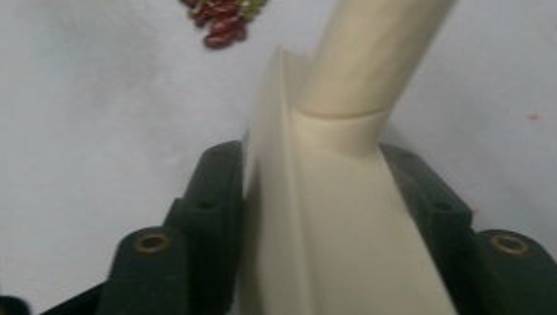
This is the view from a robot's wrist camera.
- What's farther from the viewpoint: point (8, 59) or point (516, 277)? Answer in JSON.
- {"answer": "point (8, 59)"}
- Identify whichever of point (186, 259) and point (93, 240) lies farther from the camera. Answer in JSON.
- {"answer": "point (93, 240)"}
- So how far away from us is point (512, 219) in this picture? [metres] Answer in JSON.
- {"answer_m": 0.15}
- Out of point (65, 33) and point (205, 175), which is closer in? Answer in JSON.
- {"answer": "point (205, 175)"}
